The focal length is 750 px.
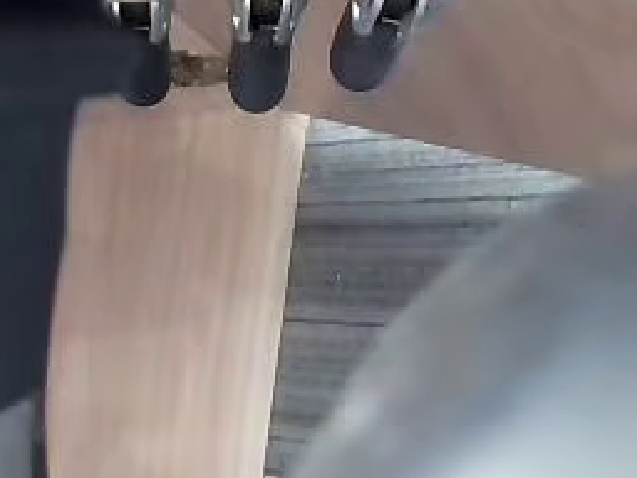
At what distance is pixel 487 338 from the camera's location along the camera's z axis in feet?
0.465

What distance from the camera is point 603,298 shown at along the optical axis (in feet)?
0.422

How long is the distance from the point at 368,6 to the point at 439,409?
9.0 centimetres

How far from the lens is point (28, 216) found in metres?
0.060

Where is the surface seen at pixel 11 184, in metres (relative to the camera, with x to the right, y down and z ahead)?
(-0.024, -0.004, 0.055)

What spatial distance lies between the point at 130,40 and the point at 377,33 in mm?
115

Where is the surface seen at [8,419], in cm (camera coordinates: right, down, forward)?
(-2.8, 1.7, 6.4)

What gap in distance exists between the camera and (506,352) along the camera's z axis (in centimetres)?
12.1

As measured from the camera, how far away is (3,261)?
0.058 m

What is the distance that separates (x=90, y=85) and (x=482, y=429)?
73 millimetres

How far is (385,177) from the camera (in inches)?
29.09

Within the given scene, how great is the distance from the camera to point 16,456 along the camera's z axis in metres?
0.066

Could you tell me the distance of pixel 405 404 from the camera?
119mm

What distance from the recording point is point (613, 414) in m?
0.099

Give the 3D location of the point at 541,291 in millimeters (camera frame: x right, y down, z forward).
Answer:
(41, 10, 154)
